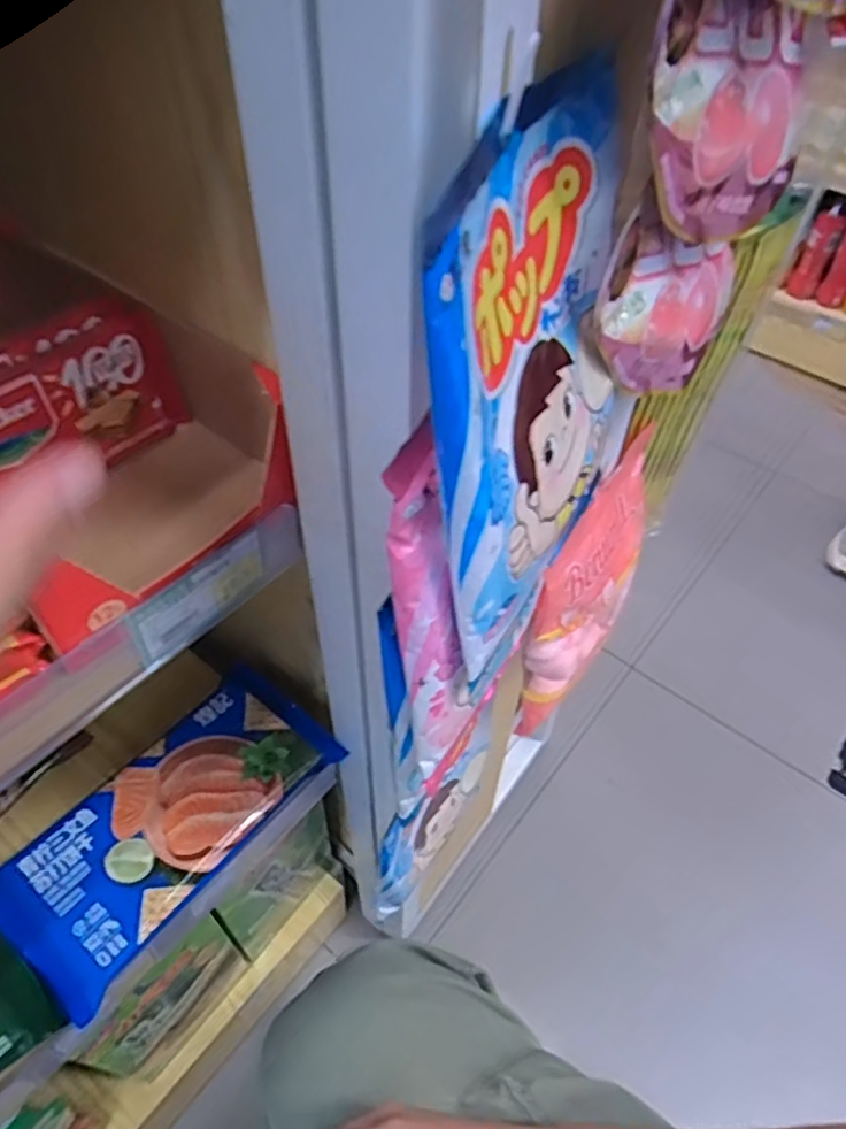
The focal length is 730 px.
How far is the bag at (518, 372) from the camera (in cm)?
25.6
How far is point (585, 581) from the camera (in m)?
0.453
